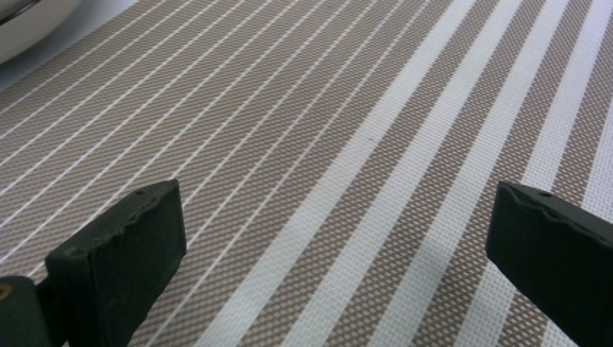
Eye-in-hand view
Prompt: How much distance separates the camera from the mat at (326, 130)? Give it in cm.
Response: 13.9cm

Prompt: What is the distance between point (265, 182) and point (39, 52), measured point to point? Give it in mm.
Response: 144mm

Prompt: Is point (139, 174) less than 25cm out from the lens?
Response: yes

